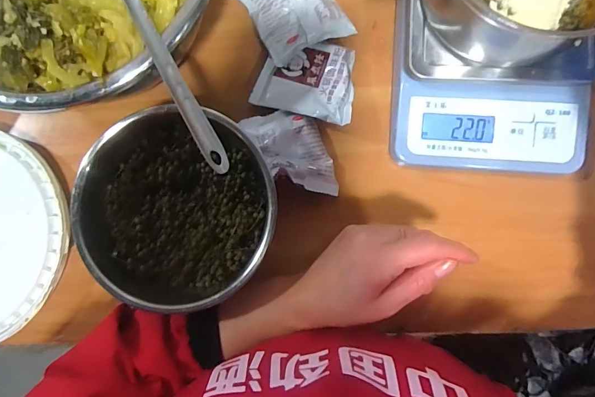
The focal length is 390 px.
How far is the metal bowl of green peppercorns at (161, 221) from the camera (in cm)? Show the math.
Endpoints: (174, 104), (174, 312)
Actual size ≈ 17.6 cm
Apparent size = 312 - 104 = 208 px
Distance from the camera = focal length * actual size / apparent size = 390 * 17.6 / 208 = 33.0 cm
